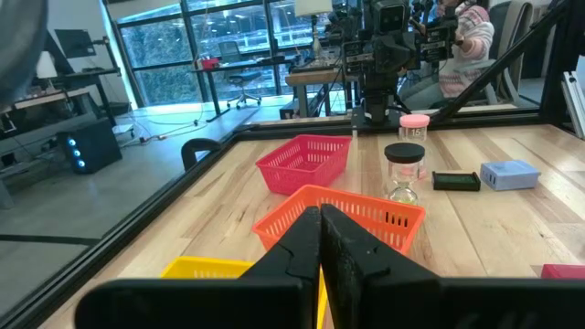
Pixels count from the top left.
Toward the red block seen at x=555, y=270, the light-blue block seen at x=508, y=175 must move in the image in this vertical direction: down.
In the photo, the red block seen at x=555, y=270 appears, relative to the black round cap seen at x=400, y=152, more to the right.
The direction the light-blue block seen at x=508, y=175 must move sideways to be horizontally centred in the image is left.
